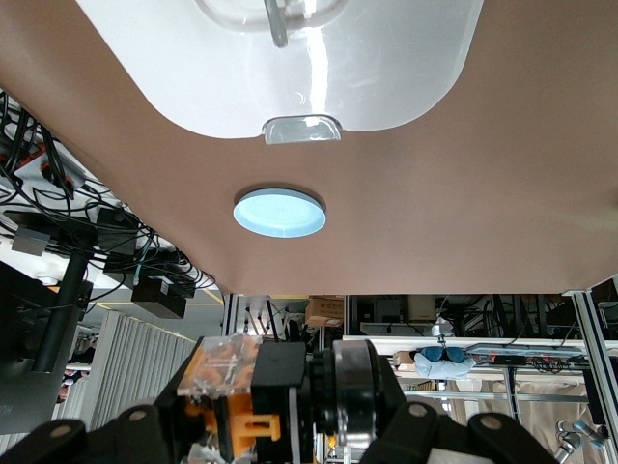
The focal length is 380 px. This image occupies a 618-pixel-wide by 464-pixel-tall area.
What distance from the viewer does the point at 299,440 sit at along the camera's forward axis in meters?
0.115

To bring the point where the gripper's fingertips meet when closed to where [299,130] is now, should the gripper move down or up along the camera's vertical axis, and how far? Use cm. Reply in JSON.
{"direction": "up", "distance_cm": 14.5}

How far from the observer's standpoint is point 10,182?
0.607 meters

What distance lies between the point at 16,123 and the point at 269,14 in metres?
0.559

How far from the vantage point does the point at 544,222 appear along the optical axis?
2.511 feet

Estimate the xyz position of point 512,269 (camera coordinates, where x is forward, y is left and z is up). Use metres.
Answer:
(1.019, -0.552, -0.098)

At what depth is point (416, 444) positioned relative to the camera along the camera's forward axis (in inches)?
3.60

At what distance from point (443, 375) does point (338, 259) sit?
1734 millimetres

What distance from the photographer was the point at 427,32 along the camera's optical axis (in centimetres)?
23.0

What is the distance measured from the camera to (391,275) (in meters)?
1.107

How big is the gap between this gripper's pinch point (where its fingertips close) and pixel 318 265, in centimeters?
89.4

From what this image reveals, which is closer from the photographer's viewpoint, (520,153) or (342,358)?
(342,358)

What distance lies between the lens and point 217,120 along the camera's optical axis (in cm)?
30.6

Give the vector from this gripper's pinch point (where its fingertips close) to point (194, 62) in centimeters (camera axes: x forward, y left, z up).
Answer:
(9.3, 7.0, 17.8)

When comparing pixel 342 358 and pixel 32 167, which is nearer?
pixel 342 358

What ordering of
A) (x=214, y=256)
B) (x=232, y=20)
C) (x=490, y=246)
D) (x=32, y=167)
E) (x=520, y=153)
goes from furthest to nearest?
(x=214, y=256) > (x=490, y=246) > (x=32, y=167) > (x=520, y=153) > (x=232, y=20)

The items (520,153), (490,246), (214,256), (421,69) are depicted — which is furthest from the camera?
(214,256)

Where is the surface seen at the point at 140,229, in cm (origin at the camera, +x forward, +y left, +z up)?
(87.4, 40.1, 0.9)

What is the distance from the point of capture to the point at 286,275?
45.37 inches

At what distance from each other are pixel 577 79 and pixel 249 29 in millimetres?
410

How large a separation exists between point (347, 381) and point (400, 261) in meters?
0.906

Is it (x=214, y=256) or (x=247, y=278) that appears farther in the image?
(x=247, y=278)

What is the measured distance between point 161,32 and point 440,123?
389 millimetres

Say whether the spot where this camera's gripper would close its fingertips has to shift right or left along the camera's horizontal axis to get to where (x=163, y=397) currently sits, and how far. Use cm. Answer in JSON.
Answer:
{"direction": "left", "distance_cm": 3.7}

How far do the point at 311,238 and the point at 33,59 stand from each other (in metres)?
0.598

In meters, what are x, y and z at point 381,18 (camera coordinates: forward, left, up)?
(0.224, -0.043, 0.129)

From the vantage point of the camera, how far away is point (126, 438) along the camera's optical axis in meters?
0.098
